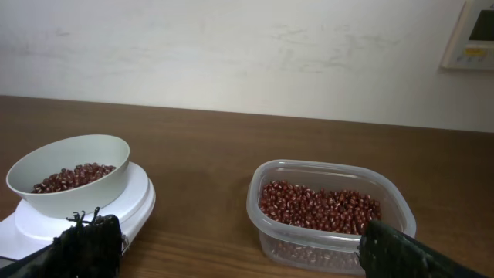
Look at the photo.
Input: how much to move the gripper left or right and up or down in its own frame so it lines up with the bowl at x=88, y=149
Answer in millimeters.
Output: 213 mm left, 82 mm down
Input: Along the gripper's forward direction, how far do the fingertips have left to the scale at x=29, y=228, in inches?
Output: 4.9 in
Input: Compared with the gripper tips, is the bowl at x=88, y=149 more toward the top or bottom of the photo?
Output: Top
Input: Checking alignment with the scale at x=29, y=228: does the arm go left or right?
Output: Left
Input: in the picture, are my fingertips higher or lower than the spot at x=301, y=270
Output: Higher
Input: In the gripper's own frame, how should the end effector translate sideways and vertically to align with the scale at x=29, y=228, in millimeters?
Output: 227 mm left, 123 mm down
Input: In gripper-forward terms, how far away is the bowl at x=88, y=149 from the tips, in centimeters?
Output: 22.6 cm
